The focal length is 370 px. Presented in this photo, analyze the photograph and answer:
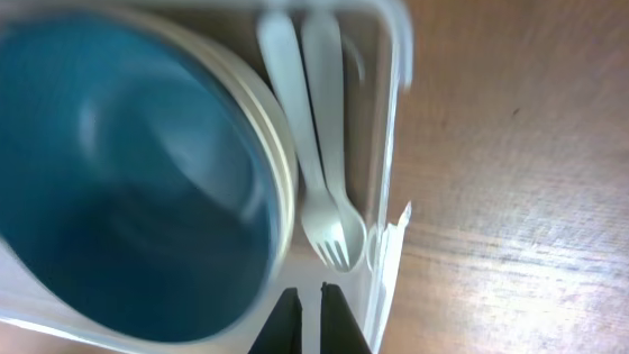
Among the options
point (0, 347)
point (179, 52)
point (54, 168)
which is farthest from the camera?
point (0, 347)

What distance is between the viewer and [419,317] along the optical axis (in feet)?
0.892

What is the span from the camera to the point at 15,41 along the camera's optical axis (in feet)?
0.501

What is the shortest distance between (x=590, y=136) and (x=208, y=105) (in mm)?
207

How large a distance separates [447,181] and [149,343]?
7.63 inches

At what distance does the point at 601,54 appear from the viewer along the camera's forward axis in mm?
180

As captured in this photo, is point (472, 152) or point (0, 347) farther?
point (0, 347)

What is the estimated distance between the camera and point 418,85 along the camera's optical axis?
0.203m

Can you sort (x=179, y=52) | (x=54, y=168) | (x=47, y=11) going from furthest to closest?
(x=47, y=11)
(x=54, y=168)
(x=179, y=52)

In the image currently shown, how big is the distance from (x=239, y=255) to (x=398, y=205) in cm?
10.4

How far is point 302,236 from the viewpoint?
26.1 cm

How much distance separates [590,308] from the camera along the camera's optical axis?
0.239 meters

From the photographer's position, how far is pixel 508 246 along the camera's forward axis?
233 millimetres

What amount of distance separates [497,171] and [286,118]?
0.411 feet

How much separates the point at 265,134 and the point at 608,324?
25.4 centimetres

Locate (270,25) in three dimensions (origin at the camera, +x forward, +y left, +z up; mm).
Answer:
(195, 24, 82)

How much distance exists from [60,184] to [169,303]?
0.096m

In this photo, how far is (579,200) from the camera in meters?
0.211

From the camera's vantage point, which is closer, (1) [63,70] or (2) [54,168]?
(1) [63,70]

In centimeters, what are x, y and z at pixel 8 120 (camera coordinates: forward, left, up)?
(18.0, 15.7, 2.9)

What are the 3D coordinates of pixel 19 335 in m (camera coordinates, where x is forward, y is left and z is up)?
(0.410, 0.343, -0.184)

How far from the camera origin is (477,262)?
24.2cm

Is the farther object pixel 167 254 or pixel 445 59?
pixel 167 254
